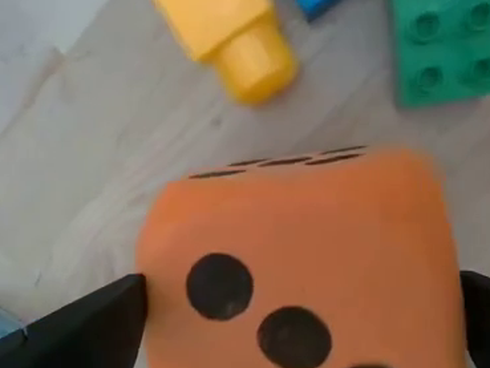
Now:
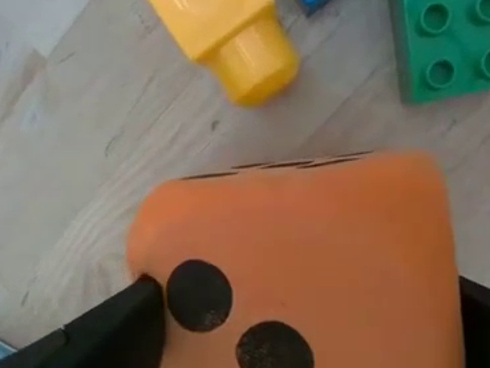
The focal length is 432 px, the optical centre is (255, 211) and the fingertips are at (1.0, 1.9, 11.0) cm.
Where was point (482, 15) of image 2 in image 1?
[472, 25]
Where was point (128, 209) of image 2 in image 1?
[135, 197]
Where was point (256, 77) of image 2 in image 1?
[255, 78]
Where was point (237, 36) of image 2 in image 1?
[236, 39]
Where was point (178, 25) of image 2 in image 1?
[184, 28]
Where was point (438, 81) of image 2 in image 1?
[428, 87]
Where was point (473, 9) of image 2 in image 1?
[463, 20]
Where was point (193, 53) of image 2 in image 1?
[196, 54]
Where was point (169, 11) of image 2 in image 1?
[176, 15]
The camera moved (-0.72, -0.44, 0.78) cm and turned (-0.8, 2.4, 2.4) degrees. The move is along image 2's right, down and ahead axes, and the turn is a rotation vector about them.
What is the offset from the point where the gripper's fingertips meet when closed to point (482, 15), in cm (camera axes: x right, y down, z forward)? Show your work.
Match in image 1: (472, 25)
Lens distortion: small
With the camera's turn undone = (472, 25) rotated by (0.8, -2.4, -2.4) degrees = (443, 13)
Shift in x = 443 - 482 = -39 px
Pixels from centre = 443 - 255 = 188 px
Depth = (focal length * move right - pixels from centre * move ahead) / shift = (432 * (-0.72) - 188 * 0.78) / (-39) = (-311.04 - 146.64) / (-39) = -457.68 / (-39) = 11.7 cm
Right of the camera = (x - centre x) * depth / focal length = (482 - 255) * 11.7 / 432 = 6.1 cm
Down from the camera = (y - centre y) * depth / focal length = (15 - 211) * 11.7 / 432 = -5.3 cm
Offset = (right, down, depth) - fingertips = (6.1, -5.3, 11.7) - (1.0, 1.9, 11.0) = (5.1, -7.2, 0.7) cm
If I closed now, would that point be between the fingertips? no
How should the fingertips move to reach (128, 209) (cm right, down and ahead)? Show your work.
Match in image 1: (135, 197)
Lens distortion: small
With the camera's turn undone = (135, 197) rotated by (0.8, -2.4, -2.4) degrees = (115, 196)
Shift in x = 115 - 128 = -13 px
Pixels from centre = 115 - 255 = -140 px
Depth = (focal length * move right - pixels from centre * move ahead) / shift = (432 * (-0.72) - (-140) * 0.78) / (-13) = (-311.04 - (-109.2)) / (-13) = -201.84 / (-13) = 15.5 cm
Right of the camera = (x - centre x) * depth / focal length = (128 - 255) * 15.5 / 432 = -4.6 cm
Down from the camera = (y - centre y) * depth / focal length = (209 - 211) * 15.5 / 432 = -0.1 cm
Offset = (right, down, depth) - fingertips = (-4.6, -0.1, 15.5) - (1.0, 1.9, 11.0) = (-5.6, -2.0, 4.5) cm
If I closed now, would that point be between the fingertips? no
